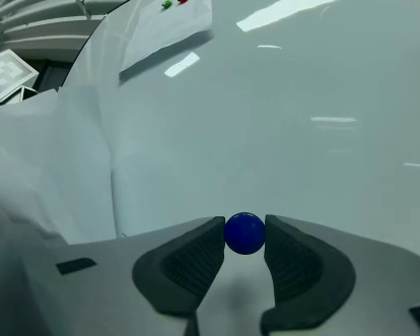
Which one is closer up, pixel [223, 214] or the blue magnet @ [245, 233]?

the blue magnet @ [245, 233]

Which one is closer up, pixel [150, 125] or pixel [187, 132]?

pixel [187, 132]

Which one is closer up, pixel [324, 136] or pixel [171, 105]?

pixel [324, 136]

